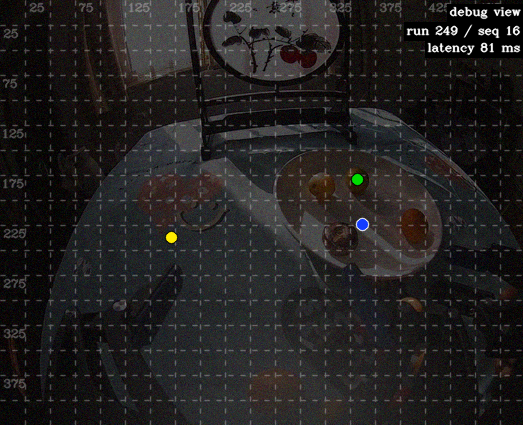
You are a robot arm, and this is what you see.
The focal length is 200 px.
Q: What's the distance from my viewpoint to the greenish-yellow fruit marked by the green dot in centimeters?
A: 27.5 cm
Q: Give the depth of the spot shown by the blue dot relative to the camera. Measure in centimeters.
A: 24.5 cm
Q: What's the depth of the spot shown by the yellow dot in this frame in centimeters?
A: 25.0 cm
